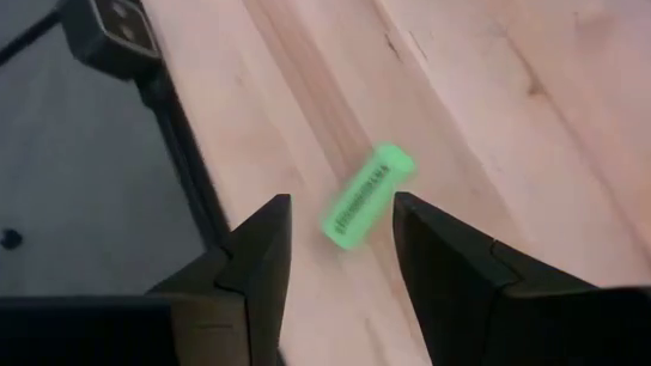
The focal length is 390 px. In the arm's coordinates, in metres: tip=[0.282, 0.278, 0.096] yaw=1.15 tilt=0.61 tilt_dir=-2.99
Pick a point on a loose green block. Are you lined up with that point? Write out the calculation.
Loose green block: at (365, 195)
Where the gripper would land if it went straight down: (402, 209)
Error right in the picture ≈ -0.017 m
Error up in the picture ≈ 0.008 m
Picture right, in the arm's axes = (cos(yaw), sin(yaw)) = (cos(1.15), sin(1.15)) = (0.408, 0.913)
Picture up, in the arm's axes = (-sin(yaw), cos(yaw)) = (-0.913, 0.408)
Move = error right × picture right + error up × picture up = -0.017 × (0.408, 0.913) + 0.008 × (-0.913, 0.408) = (-0.014, -0.012) m
Target = tip + move = (0.282, 0.278) + (-0.014, -0.012) = (0.268, 0.266) m
Distance to move = √((-0.014)² + (-0.012)²) = 0.018 m
Lined up (within 0.02 m)? 0.018 < 0.02, so yes
